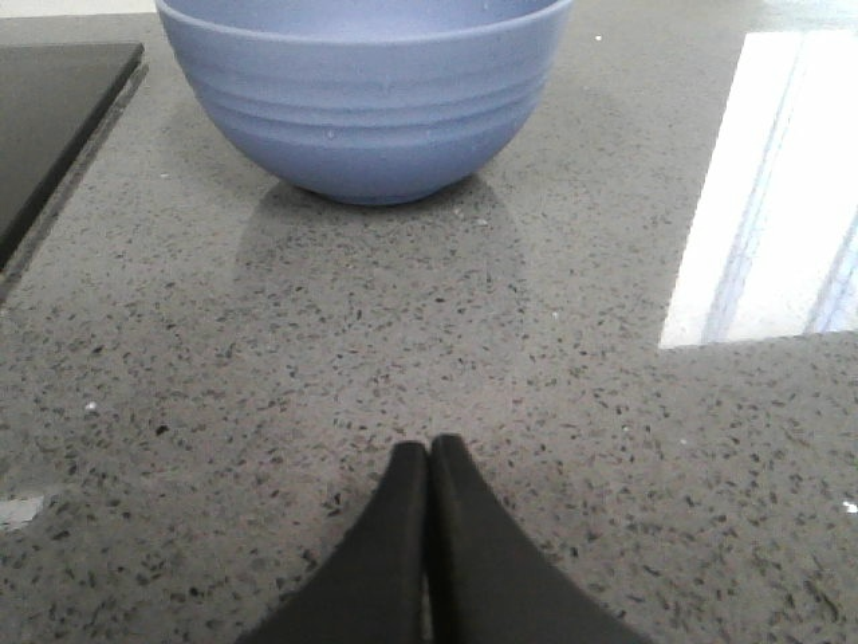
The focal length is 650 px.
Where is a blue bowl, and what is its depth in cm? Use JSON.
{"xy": [366, 95], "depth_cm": 19.5}
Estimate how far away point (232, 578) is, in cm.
13.6
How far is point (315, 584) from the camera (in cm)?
7.2
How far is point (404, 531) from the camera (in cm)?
8.2
